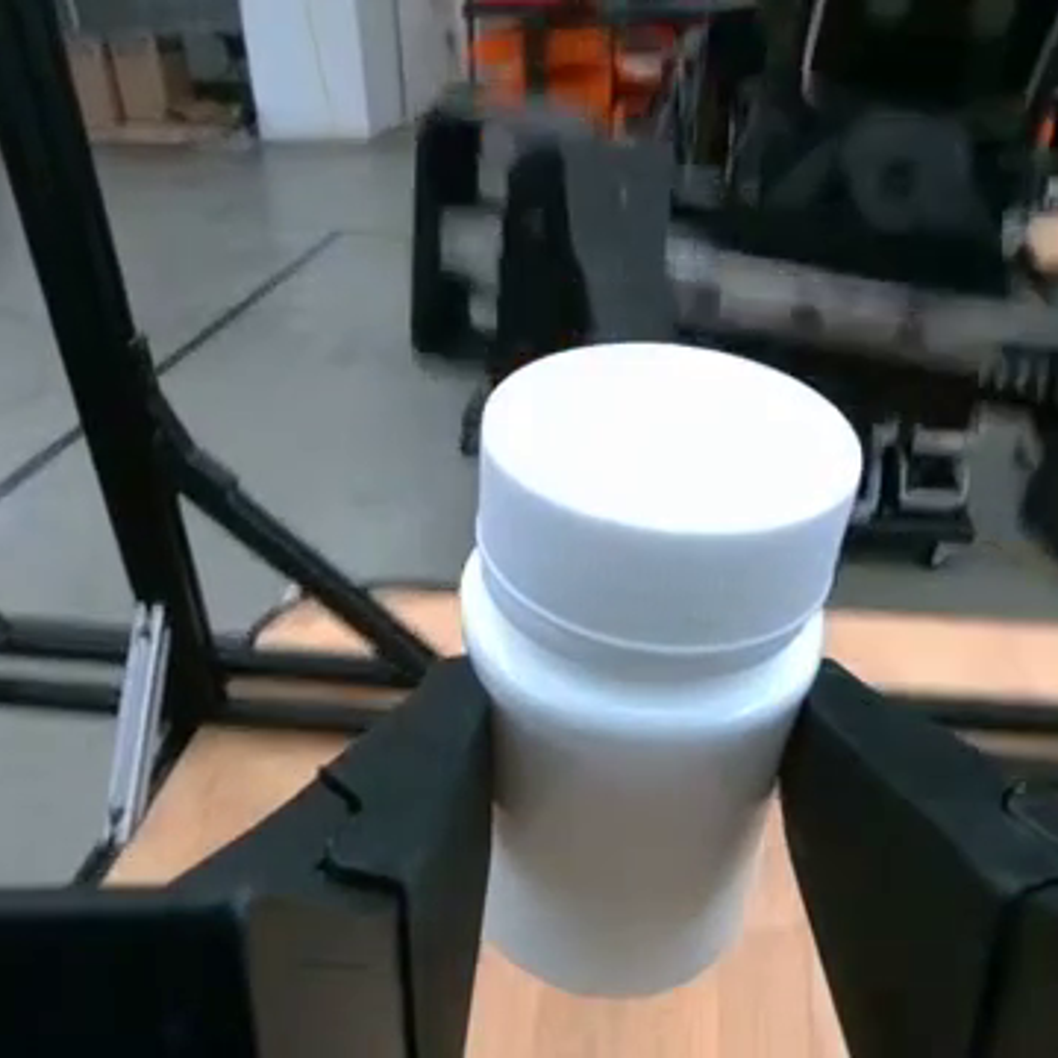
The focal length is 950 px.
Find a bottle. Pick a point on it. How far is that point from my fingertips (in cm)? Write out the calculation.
Where the fingertips would meet: at (627, 696), depth ≈ 10.9 cm
Bottle: at (656, 662), depth ≈ 8.7 cm
Forward = object depth - fingertip depth = 8.7 - 10.9 = -2.2 cm
Right of the fingertips ≈ 0.1 cm
Down from the fingertips ≈ -0.7 cm
Distance = √(forward² + right² + down²) = √((-2.2)² + 0.1² + (-0.7)²) = 2.3 cm
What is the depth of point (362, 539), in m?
2.567
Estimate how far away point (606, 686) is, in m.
0.090
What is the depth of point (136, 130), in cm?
635.4
